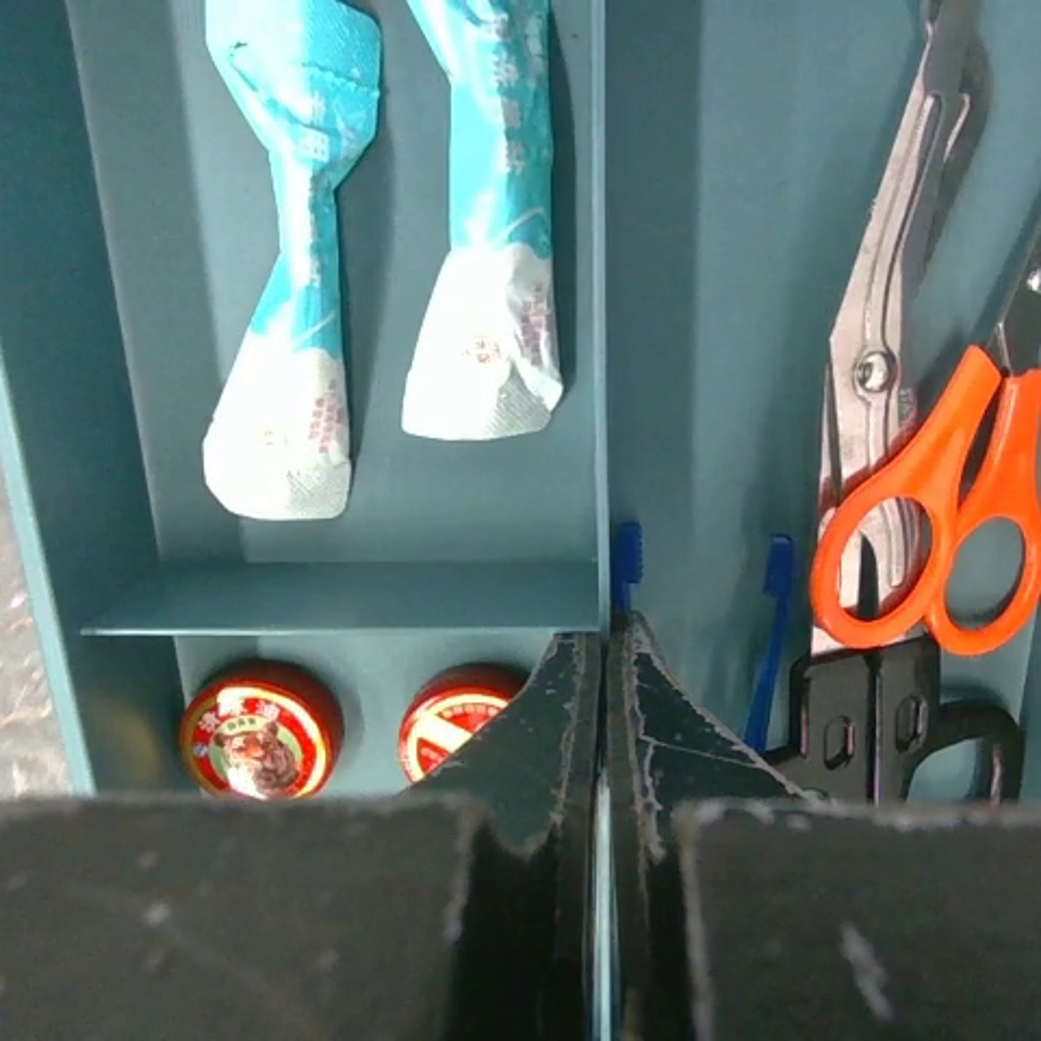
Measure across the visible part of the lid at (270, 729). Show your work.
Real size ≈ 2.6 cm
Edges: (181, 729), (341, 729)
Size in the image = 341 - 181 = 160 px
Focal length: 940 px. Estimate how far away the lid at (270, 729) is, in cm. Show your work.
Depth = focal length * real size / size in the image = 940 * 2.6 / 160 = 15.3 cm
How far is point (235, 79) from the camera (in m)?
0.13
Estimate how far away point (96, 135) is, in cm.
13.0
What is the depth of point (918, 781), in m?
0.17
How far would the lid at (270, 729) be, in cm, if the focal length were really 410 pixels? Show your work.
Depth = focal length * real size / size in the image = 410 * 2.6 / 160 = 6.7 cm
